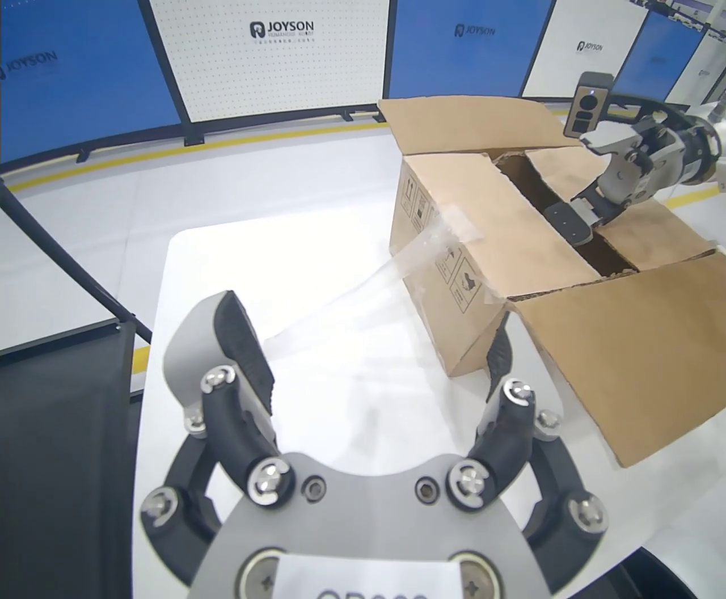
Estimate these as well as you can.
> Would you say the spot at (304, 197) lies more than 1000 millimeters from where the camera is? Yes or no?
Yes
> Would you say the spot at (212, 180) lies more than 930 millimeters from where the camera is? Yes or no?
Yes
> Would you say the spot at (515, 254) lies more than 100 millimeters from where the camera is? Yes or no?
Yes
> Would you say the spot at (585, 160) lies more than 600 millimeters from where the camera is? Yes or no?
No
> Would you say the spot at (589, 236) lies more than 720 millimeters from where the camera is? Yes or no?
No
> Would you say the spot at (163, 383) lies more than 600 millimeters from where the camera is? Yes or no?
No
